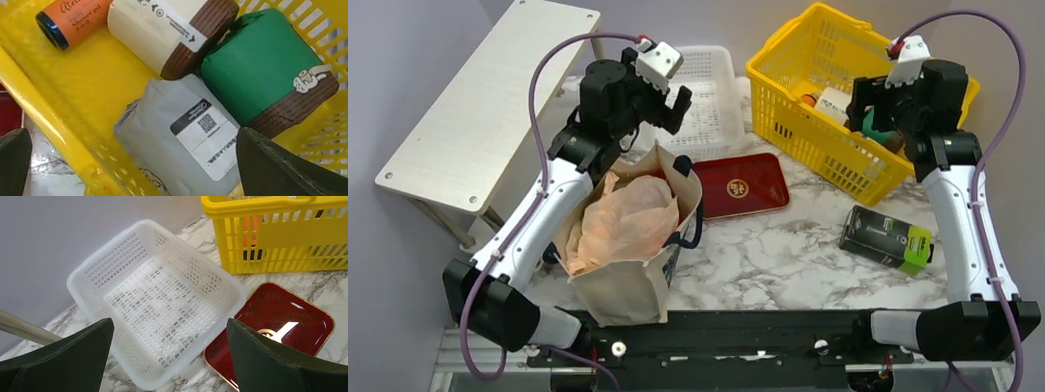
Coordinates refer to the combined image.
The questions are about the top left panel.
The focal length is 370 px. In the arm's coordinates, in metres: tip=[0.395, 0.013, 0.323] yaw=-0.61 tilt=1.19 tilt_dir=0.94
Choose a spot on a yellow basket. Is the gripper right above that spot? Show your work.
Yellow basket: at (79, 96)
Spot straight below the gripper: (125, 186)
Offset right in the image ≈ -0.059 m
Offset up in the image ≈ 0.107 m
Image right, in the arm's axes = (cos(yaw), sin(yaw)) = (cos(-0.61), sin(-0.61)) = (0.820, -0.573)
Image up, in the arm's axes = (-sin(yaw), cos(yaw)) = (0.573, 0.820)
Move = offset right · image right + offset up · image up = -0.059 · (0.820, -0.573) + 0.107 · (0.573, 0.820) = (0.013, 0.122) m
Target = tip + move = (0.395, 0.013) + (0.013, 0.122) = (0.408, 0.135) m
Length of the move = √(0.013² + 0.122²) = 0.123 m
Lined up (within 0.02 m)? 0.123 ≥ 0.02, so no
